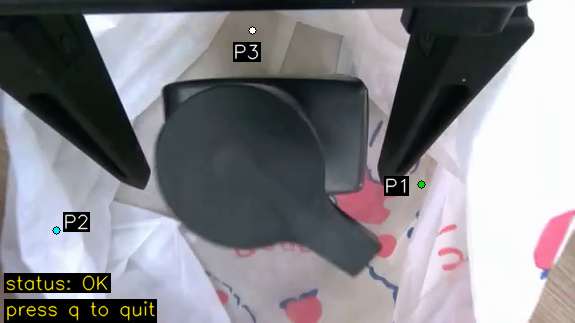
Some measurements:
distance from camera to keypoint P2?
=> approx. 15.0 centimetres
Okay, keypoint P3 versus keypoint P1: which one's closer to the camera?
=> keypoint P3
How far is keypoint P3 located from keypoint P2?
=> approx. 14.6 centimetres
